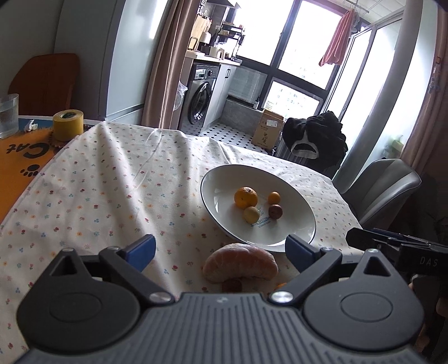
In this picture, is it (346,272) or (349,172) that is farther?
(349,172)

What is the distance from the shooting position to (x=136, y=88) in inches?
38.85

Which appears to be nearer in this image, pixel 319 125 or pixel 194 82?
pixel 319 125

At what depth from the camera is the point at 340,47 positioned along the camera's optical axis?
4.786 ft

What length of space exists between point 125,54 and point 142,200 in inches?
33.42

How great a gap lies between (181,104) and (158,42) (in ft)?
2.266

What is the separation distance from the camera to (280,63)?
2.367 m

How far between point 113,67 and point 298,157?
1.219 meters

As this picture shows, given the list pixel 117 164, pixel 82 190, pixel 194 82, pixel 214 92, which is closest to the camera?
pixel 82 190

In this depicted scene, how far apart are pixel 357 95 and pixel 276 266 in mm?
1978

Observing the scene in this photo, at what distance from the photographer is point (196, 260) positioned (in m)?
0.257

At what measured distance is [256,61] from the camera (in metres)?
2.455

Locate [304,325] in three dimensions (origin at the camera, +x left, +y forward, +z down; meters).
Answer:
(-0.022, 0.044, 0.038)

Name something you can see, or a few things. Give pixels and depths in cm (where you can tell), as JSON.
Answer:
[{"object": "dark red fruit", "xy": [275, 211], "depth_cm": 35.6}, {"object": "bread roll", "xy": [239, 266], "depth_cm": 23.5}, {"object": "small orange fruit", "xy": [273, 197], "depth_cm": 39.0}, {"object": "grey chair", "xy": [383, 187], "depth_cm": 94.8}, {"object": "yellow tape roll", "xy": [68, 125], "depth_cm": 35.9}, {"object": "orange mat", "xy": [19, 156]}]

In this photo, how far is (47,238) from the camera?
0.197 metres

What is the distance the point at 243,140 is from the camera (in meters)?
2.648

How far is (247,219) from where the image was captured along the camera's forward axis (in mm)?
337

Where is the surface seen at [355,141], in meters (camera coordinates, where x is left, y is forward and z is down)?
(-0.924, 1.183, -0.310)
